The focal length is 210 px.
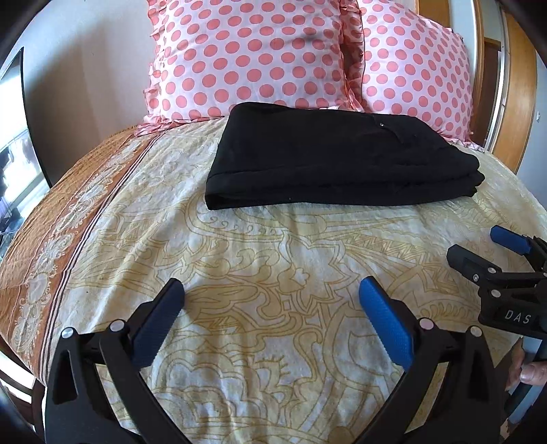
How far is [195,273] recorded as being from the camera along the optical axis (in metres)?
0.12

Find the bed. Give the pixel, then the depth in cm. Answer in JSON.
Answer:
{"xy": [273, 246], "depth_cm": 14.2}

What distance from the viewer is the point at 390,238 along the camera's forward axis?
144mm

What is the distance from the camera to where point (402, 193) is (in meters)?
0.16

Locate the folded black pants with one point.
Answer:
(335, 160)

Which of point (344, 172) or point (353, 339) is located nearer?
point (353, 339)

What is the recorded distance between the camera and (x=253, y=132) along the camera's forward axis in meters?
0.23

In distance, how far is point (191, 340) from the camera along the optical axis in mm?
94

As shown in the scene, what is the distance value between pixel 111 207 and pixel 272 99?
1.126ft

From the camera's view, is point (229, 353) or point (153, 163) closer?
point (229, 353)

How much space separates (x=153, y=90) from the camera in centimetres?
36.8

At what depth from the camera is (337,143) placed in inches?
8.49

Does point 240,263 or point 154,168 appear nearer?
point 240,263

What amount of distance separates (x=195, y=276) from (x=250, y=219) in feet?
0.20

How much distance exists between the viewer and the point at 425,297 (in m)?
0.10

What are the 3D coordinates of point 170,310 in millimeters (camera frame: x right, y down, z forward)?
(-52, 44, 91)

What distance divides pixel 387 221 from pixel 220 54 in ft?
1.37

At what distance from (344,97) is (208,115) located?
0.964 ft

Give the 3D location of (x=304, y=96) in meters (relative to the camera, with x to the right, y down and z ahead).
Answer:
(0.063, -0.256, 0.364)
